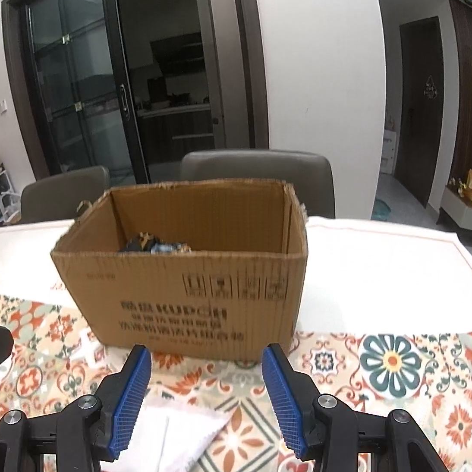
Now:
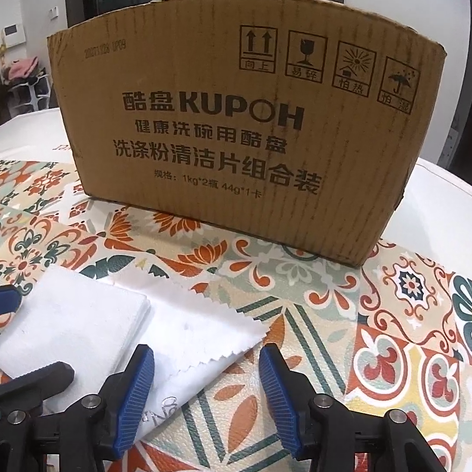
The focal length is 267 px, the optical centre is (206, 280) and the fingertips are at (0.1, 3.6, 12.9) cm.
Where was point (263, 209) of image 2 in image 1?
[217, 349]
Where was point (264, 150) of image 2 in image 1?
[210, 327]
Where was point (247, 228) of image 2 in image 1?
[211, 356]
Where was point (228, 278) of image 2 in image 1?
[206, 391]
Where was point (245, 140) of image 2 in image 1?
[198, 324]
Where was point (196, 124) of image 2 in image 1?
[169, 318]
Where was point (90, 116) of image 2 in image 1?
[98, 309]
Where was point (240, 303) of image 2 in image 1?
[215, 405]
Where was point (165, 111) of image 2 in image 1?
[149, 311]
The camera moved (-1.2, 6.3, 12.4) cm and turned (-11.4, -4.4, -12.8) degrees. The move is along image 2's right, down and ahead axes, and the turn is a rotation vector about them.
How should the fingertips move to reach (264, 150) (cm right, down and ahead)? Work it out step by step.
Same point in image 1: (210, 327)
Lens distortion: too large to triangulate
Estimated depth: about 12.3 cm
Right of the camera: about 3.0 cm
Down from the camera: about -6.7 cm
Offset = (right, down, depth) - fingertips = (3.0, -6.7, 12.3) - (0.1, 3.6, 12.9) = (2.9, -10.3, -0.6) cm
Would closing now pinch that exact spot? no
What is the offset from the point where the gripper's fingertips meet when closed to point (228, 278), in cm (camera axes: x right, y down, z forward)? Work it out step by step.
Same point in image 1: (206, 391)
Lens distortion: too large to triangulate
Estimated depth: about 15.5 cm
Right of the camera = (x - centre x) * depth / focal length = (228 - 206) * 15.5 / 267 = 1.3 cm
Down from the camera = (y - centre y) * depth / focal length = (278 - 280) * 15.5 / 267 = -0.1 cm
Offset = (right, down, depth) - fingertips = (1.3, -0.1, 15.5) - (0.1, 3.6, 12.9) = (1.2, -3.7, 2.6) cm
Would closing now pinch that exact spot? no
